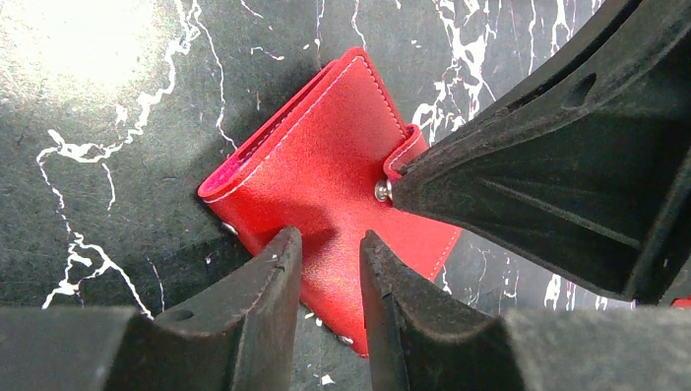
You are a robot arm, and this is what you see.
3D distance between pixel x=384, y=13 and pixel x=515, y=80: 111 mm
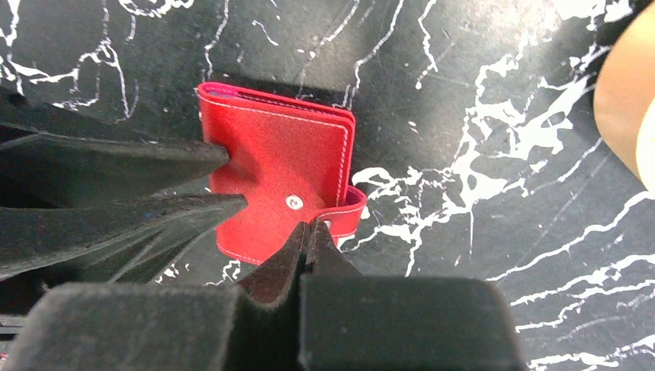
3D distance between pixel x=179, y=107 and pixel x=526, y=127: 168 mm
